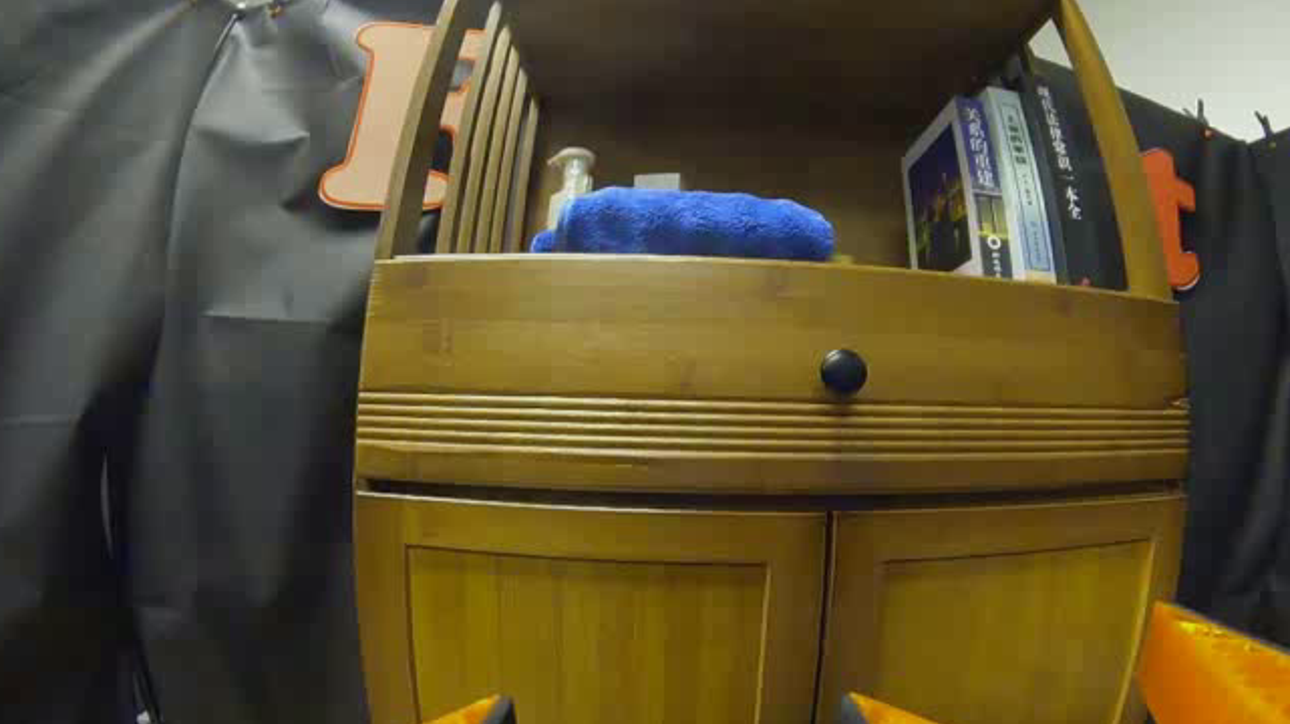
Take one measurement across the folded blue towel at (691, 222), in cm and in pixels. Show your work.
Physical size ~ 16.8 cm
Endpoints: (561, 219), (830, 227)
Size in the image = sqrt((830 - 561)**2 + (227 - 219)**2) = 269 px
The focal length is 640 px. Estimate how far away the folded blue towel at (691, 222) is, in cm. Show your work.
Distance from the camera = focal length * physical size / size in the image = 640 * 16.8 / 269 = 40.0 cm
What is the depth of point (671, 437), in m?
0.332
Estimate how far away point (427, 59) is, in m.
0.402
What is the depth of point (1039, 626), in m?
0.335
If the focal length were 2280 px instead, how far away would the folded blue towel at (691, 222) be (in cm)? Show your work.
Distance from the camera = focal length * physical size / size in the image = 2280 * 16.8 / 269 = 142.4 cm
